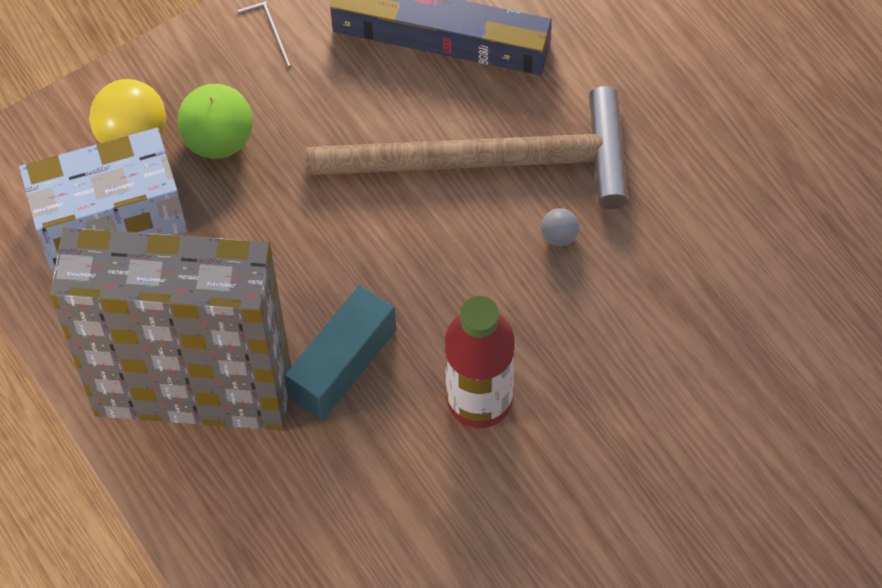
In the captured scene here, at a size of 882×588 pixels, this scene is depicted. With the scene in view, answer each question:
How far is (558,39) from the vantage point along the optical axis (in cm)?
208.8

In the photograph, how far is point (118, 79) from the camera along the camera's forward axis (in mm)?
2076

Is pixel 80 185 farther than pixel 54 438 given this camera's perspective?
No

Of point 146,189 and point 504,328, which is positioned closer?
point 504,328

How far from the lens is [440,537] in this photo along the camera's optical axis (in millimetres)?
1870

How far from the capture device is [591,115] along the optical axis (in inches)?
79.95

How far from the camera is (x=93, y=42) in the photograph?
317.6cm

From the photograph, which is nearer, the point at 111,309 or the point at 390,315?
the point at 111,309

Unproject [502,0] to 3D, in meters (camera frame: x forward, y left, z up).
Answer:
(2.109, -0.056, 0.270)

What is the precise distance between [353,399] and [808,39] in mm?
541

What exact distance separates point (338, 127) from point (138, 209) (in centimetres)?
21.2

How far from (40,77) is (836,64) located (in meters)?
1.41

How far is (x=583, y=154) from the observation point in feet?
6.59

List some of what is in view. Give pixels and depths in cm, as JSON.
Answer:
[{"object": "hammer", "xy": [498, 152], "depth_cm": 200.7}, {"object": "block", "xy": [341, 353], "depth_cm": 189.6}]

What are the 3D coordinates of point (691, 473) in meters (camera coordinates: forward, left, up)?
(1.891, -0.207, -0.148)

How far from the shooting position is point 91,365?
6.006 ft

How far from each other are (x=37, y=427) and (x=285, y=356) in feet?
3.60

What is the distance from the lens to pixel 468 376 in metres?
1.83
